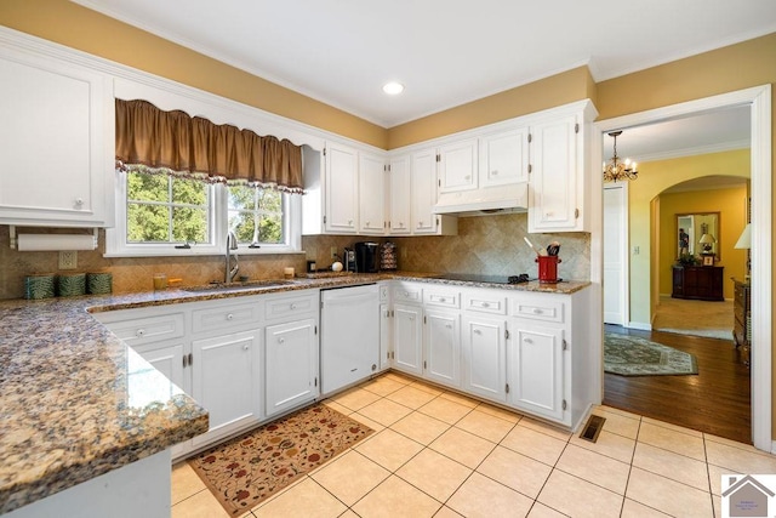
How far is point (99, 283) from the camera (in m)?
2.111
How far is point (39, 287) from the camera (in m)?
1.938
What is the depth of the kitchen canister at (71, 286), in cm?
202.9
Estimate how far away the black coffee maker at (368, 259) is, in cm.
371.1
